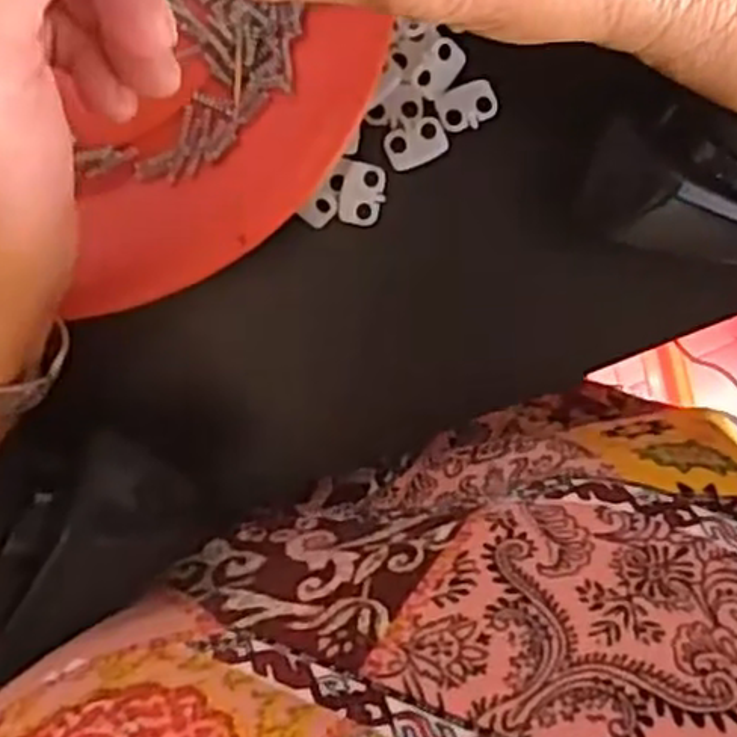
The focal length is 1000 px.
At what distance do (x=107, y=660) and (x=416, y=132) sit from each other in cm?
16.5

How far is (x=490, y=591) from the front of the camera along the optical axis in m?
0.24

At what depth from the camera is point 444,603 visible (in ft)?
0.78

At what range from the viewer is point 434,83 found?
301mm

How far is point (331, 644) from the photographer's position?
0.778 feet

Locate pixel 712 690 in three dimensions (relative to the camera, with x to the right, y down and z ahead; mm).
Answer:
(70, 65, 200)

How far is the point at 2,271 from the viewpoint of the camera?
20.8 cm

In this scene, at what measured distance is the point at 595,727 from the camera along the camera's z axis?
8.12 inches

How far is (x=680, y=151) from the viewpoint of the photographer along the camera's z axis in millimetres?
246

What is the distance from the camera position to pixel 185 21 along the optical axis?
0.30 metres

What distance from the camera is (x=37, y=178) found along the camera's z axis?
0.660 ft

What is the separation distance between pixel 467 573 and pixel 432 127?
0.14m

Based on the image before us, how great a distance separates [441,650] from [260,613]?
0.155 feet

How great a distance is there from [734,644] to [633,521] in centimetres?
3.8

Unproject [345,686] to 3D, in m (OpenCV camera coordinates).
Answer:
(-0.003, 0.068, 0.227)

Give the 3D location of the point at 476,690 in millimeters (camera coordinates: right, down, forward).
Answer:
(24, 68, 219)
